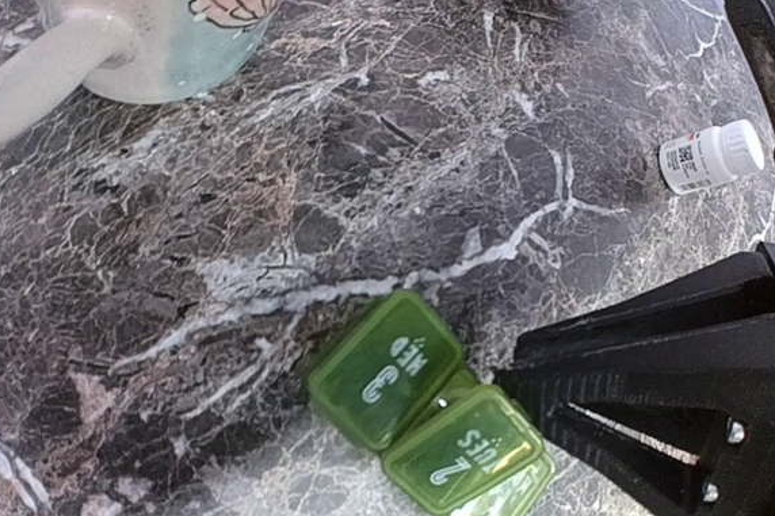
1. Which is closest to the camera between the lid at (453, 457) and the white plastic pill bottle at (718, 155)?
The lid is closer to the camera.
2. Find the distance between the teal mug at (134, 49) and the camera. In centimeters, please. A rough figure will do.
Around 8 cm.
